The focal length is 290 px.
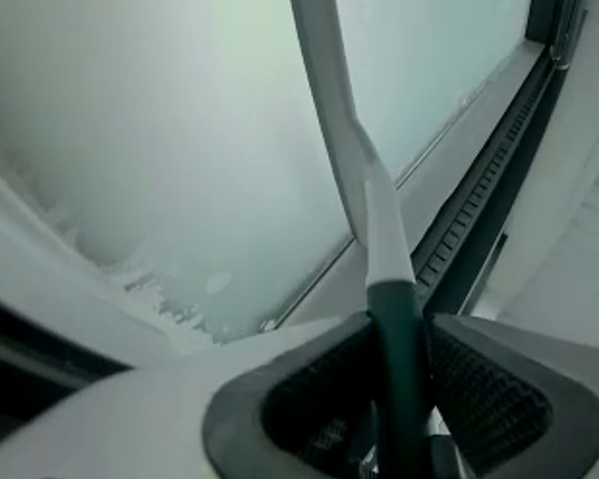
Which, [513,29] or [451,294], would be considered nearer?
[451,294]

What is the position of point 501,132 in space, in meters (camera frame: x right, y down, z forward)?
(0.255, -0.134, 0.294)

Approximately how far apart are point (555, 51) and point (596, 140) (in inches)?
44.53

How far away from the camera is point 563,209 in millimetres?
1388

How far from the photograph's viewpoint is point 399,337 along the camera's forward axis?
0.100 meters

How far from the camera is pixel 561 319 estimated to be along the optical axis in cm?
249.0

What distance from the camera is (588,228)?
57.88 inches

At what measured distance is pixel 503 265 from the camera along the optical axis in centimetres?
224.0

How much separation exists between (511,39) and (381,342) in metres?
0.573

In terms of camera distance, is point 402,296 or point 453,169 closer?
point 402,296

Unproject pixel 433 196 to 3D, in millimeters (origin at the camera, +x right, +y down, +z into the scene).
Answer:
(142, -44, 287)

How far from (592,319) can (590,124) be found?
8.330 feet

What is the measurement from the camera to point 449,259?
0.262m

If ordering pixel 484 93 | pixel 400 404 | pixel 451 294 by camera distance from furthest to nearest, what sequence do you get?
pixel 484 93, pixel 451 294, pixel 400 404

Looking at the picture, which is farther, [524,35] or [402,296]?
[524,35]

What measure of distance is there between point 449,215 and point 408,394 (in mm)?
229

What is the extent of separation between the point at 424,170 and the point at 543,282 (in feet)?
9.911

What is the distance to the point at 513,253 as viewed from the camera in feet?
6.686

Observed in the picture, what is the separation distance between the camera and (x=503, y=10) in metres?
0.282

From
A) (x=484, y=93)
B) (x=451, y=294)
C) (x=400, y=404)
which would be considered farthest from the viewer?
(x=484, y=93)

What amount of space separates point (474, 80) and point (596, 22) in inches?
42.37

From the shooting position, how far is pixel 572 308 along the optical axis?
220.9 centimetres

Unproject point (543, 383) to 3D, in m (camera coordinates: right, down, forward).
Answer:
(0.053, 0.038, 0.052)
